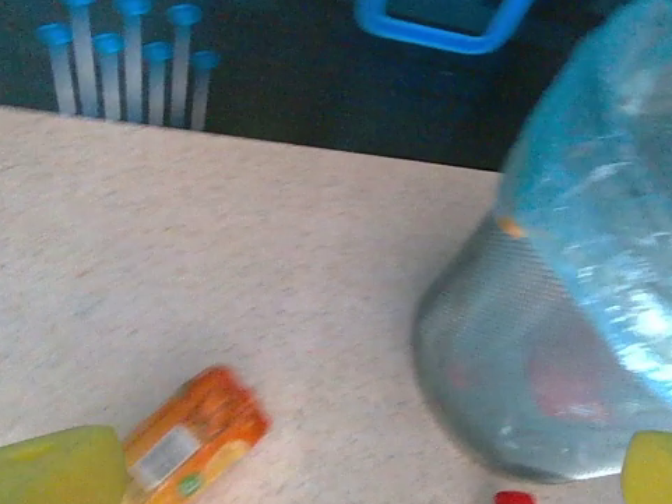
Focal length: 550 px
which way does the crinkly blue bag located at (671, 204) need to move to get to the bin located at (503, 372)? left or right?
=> Left
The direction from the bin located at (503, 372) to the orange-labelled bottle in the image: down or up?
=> Down
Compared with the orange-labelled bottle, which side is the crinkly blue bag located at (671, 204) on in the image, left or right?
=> Right
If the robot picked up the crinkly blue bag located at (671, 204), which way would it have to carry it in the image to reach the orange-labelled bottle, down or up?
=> Down
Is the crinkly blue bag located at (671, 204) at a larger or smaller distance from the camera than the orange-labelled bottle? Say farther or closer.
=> Closer
